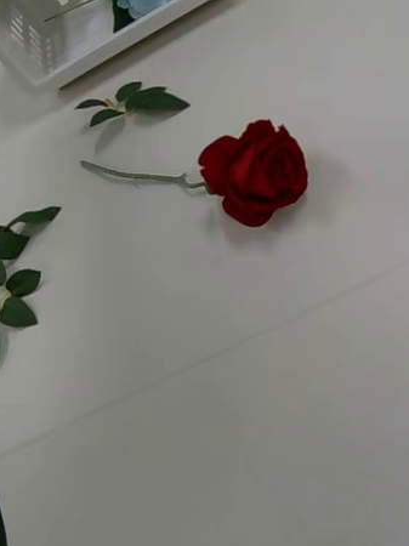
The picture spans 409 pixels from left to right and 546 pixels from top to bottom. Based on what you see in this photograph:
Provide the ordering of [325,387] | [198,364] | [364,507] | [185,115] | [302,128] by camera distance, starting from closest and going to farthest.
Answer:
[364,507] → [325,387] → [198,364] → [302,128] → [185,115]

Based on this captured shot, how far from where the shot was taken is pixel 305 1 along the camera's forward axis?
596 mm

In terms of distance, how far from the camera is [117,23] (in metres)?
0.691

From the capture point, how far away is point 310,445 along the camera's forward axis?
0.331m

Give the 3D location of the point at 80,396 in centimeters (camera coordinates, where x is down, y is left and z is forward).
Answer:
(11.1, 11.1, 42.7)

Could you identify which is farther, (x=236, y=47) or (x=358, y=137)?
(x=236, y=47)

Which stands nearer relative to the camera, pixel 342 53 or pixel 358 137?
pixel 358 137

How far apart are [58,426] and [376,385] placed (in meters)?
0.271

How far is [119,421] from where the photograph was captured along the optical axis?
39.9cm

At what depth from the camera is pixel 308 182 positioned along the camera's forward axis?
448mm

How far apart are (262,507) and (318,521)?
0.038 meters

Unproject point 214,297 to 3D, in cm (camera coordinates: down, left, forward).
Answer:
(2.2, -0.8, 42.4)

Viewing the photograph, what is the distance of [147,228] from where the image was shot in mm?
501

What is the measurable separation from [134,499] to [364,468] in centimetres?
17.1

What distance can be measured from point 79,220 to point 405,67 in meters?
0.384

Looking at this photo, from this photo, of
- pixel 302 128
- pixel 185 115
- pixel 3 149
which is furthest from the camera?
pixel 3 149

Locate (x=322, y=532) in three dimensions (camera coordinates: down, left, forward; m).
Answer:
(0.165, -0.075, 0.302)

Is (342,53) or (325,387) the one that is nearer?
(325,387)

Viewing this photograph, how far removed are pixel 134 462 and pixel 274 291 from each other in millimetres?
179

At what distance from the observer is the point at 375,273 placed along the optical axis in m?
0.376

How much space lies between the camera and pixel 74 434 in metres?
0.410

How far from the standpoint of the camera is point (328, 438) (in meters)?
0.329

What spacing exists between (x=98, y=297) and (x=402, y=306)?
0.925 feet
